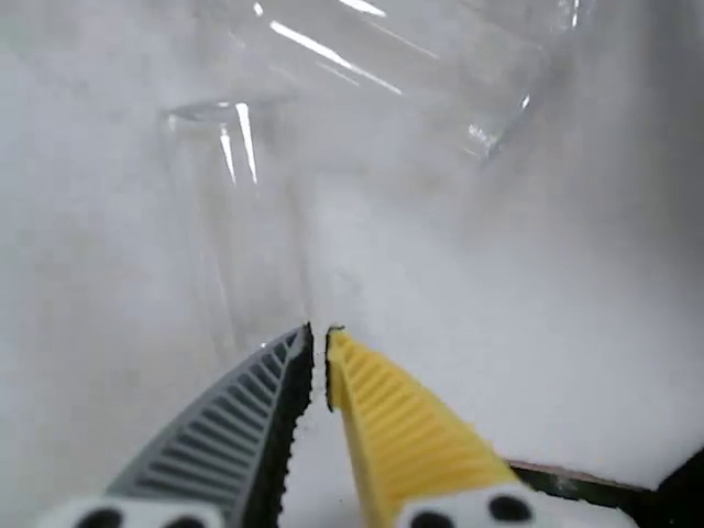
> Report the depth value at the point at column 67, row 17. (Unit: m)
The depth is 0.180 metres.
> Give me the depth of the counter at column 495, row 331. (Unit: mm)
Looks like 187 millimetres.
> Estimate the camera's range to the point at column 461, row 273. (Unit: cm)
Close to 18.3 centimetres.
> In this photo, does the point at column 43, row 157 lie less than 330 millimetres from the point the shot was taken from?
Yep
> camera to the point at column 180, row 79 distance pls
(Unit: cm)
The depth is 18.0 centimetres.
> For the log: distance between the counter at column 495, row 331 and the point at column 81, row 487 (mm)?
It's about 186 millimetres.
